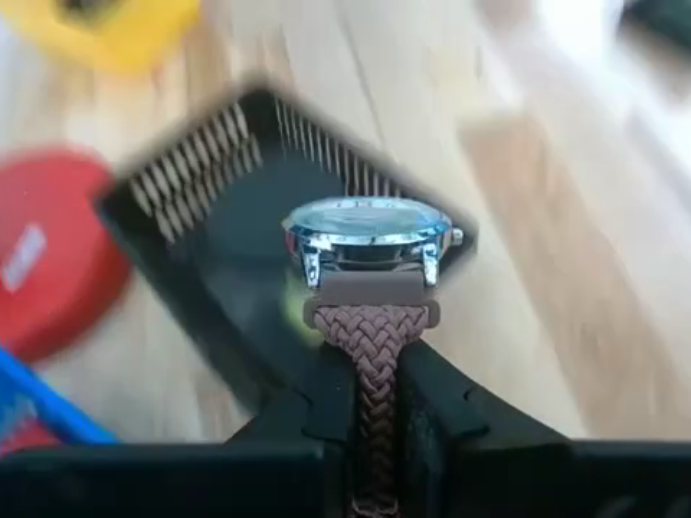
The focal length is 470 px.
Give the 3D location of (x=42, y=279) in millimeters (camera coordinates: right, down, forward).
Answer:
(-162, 11, 240)

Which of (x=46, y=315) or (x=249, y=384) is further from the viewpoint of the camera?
(x=46, y=315)

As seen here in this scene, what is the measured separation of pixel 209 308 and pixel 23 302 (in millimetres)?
98

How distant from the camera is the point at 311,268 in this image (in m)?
0.094

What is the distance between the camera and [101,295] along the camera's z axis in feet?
0.816

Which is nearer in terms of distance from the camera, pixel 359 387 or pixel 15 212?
pixel 359 387

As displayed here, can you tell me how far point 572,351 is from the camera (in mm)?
212

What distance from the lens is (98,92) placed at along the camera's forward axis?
1.152ft

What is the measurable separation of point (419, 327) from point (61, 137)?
345 millimetres

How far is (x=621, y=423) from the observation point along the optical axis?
196 mm

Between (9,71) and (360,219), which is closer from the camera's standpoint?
(360,219)

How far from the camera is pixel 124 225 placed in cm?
22.8

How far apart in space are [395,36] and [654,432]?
0.924 ft

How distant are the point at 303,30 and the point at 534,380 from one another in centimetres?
29.0

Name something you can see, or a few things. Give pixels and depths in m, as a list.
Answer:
- wristwatch (370, 246): 0.091 m

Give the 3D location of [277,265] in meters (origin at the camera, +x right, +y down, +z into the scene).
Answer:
(-0.037, 0.004, 0.253)

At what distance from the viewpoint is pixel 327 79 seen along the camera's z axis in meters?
0.320

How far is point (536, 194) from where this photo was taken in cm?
25.4
